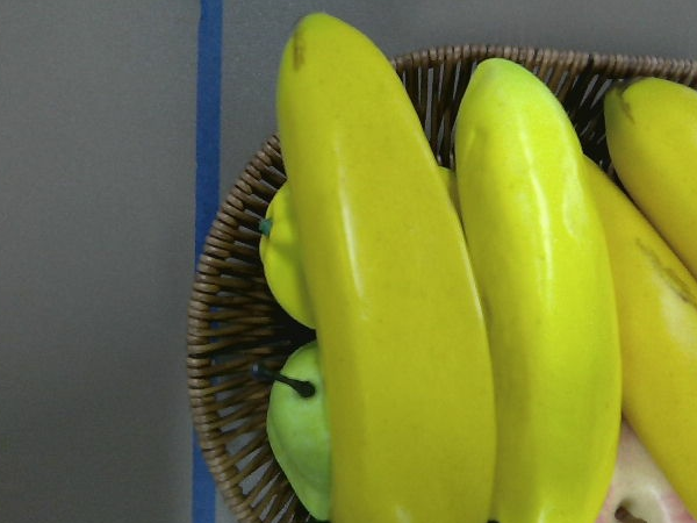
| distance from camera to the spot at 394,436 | 118 mm |
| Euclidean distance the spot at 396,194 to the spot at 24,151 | 177 mm |
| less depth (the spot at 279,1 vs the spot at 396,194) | the spot at 396,194 |
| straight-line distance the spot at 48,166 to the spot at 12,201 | 21 mm |
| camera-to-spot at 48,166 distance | 224 mm |
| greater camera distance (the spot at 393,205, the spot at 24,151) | the spot at 24,151 |
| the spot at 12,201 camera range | 223 mm |
